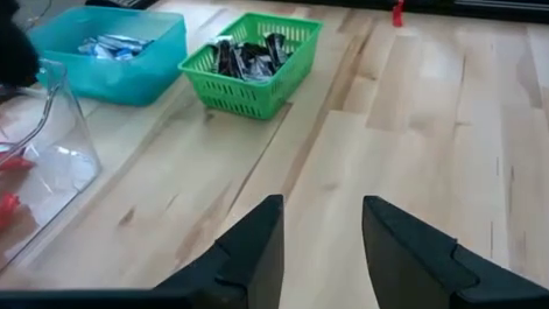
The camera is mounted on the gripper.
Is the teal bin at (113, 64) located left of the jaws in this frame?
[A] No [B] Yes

B

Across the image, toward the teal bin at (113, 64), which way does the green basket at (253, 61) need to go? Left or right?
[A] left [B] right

A

